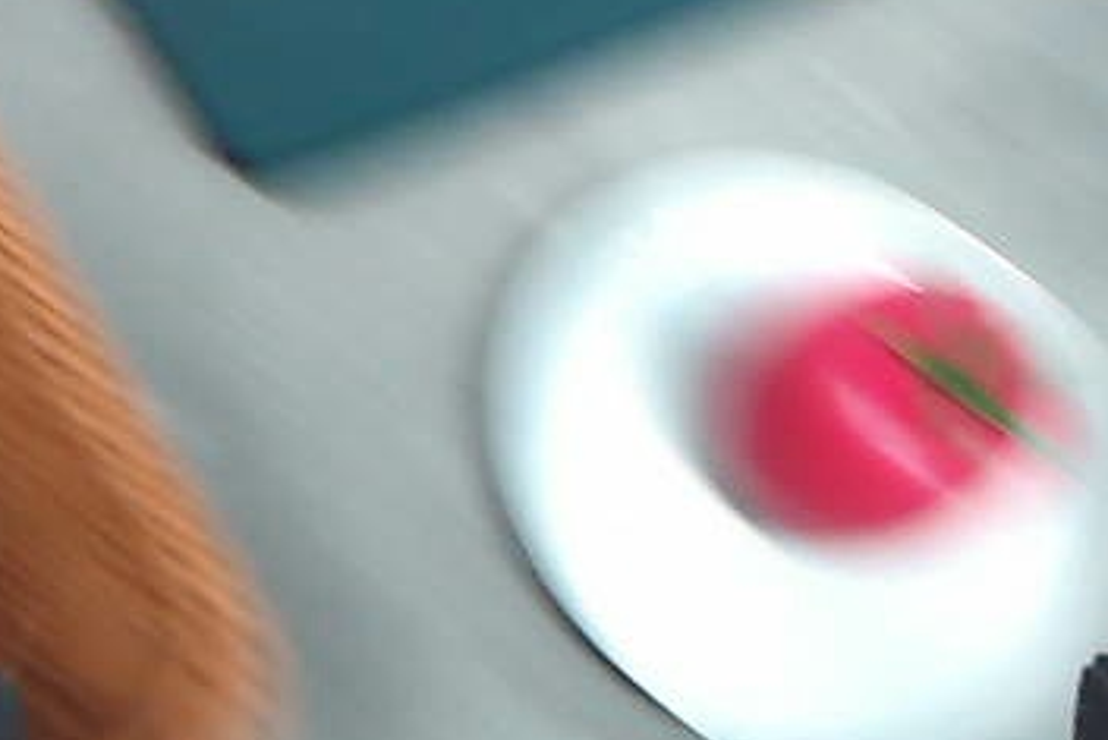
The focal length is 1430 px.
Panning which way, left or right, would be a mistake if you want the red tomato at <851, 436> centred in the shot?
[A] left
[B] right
A

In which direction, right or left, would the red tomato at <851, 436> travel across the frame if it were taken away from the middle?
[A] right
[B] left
A

